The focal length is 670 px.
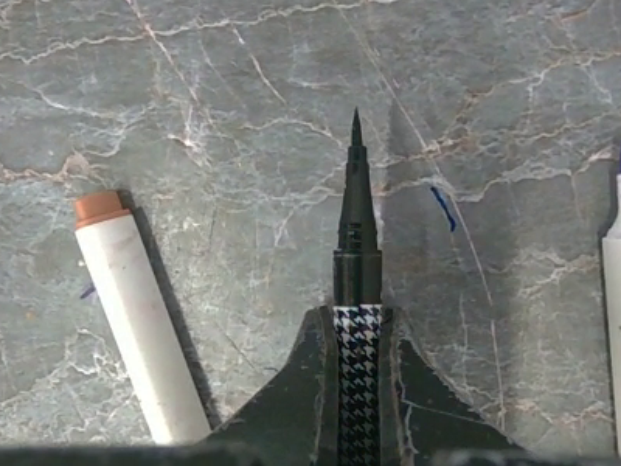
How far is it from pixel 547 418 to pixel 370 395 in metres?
0.055

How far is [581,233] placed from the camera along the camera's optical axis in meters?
0.144

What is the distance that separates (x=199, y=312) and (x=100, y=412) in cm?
3.6

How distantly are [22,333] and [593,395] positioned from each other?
0.446 ft

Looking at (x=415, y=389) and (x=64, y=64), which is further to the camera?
(x=64, y=64)

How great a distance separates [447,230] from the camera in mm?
149

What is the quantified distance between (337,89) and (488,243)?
0.158ft

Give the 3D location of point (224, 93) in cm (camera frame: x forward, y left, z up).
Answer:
(15.5, 1.9, 3.1)

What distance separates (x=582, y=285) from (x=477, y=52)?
0.057 metres

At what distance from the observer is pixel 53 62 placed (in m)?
0.161

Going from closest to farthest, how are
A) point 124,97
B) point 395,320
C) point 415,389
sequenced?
point 415,389 < point 395,320 < point 124,97

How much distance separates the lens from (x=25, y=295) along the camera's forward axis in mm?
167

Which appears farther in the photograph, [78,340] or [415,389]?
[78,340]

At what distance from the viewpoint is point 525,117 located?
0.144 m

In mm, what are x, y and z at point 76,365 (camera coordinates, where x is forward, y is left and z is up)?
(166, 56, -32)

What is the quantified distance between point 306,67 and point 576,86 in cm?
5.9

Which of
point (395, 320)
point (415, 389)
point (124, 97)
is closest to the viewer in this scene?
point (415, 389)

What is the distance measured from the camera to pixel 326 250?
0.154 meters

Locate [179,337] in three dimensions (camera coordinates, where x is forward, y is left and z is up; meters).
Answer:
(0.161, 0.031, -0.025)

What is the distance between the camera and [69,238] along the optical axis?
0.164 m

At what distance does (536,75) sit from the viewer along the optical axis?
0.143 metres

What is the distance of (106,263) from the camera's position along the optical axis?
0.153 m

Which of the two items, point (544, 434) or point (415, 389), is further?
point (544, 434)
